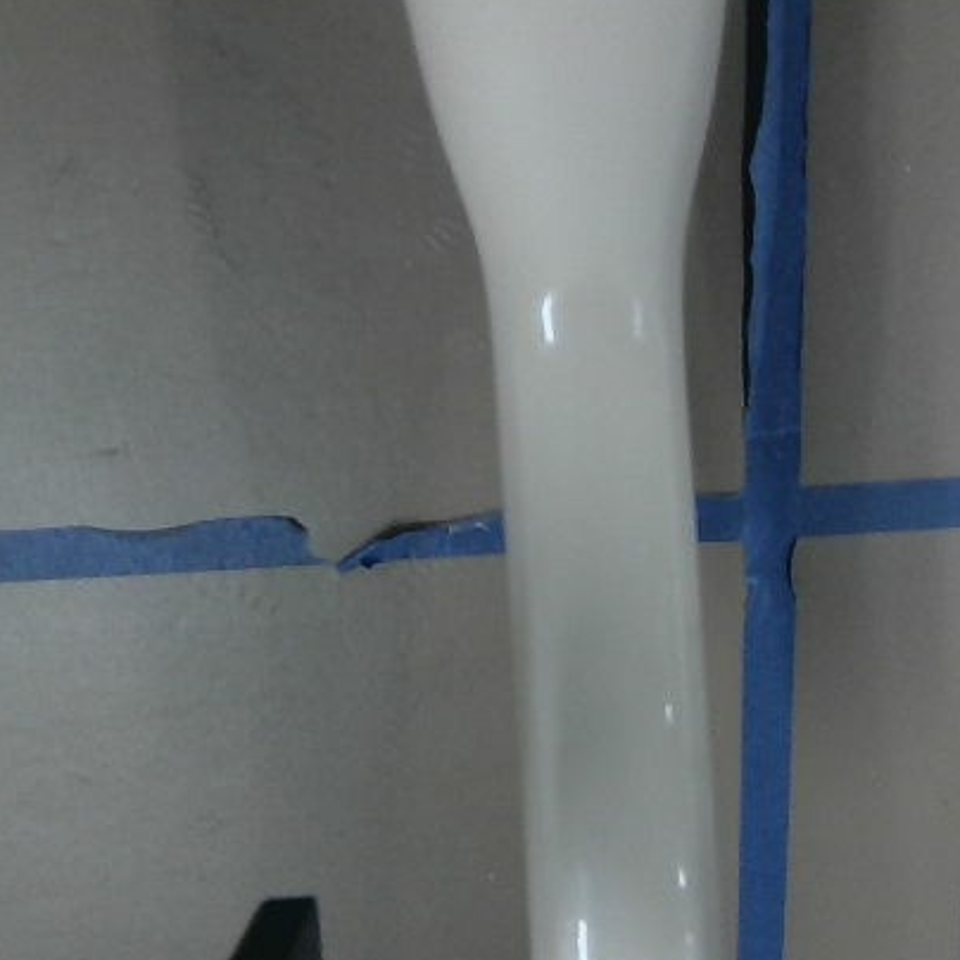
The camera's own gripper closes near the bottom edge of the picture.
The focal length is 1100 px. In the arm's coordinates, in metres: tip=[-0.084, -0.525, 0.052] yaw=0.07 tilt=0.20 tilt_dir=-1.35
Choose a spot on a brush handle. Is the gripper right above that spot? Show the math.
Brush handle: at (566, 58)
Going straight down, the gripper lands at: (636, 921)
Offset right in the picture ≈ -0.008 m
Offset up in the picture ≈ 0.116 m
Picture right, in the arm's axes = (cos(yaw), sin(yaw)) = (cos(0.07), sin(0.07)) = (0.998, 0.070)
Picture up, in the arm's axes = (-sin(yaw), cos(yaw)) = (-0.070, 0.998)
Move = offset right · picture right + offset up · picture up = -0.008 · (0.998, 0.070) + 0.116 · (-0.070, 0.998) = (-0.016, 0.115) m
Goal = tip + move = (-0.084, -0.525) + (-0.016, 0.115) = (-0.100, -0.410) m
Distance to move = √((-0.016)² + 0.115²) = 0.116 m
Lined up (within 0.02 m)? 0.116 ≥ 0.02, so no
